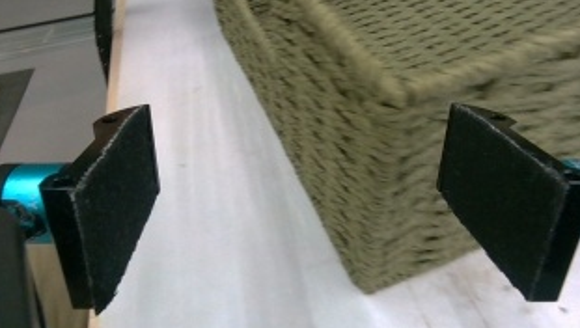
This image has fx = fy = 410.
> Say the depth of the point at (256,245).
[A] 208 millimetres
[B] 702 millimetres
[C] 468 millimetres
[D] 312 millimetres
[A] 208 millimetres
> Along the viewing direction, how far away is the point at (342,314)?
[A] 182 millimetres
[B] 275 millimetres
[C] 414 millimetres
[A] 182 millimetres
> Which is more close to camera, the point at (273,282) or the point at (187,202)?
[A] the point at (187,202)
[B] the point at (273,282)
[B] the point at (273,282)
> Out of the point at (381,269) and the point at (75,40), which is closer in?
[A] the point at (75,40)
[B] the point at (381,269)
[B] the point at (381,269)
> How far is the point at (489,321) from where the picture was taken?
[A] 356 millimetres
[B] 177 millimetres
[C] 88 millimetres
[B] 177 millimetres
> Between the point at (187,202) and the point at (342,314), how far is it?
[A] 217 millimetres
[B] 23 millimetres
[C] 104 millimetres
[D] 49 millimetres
[C] 104 millimetres
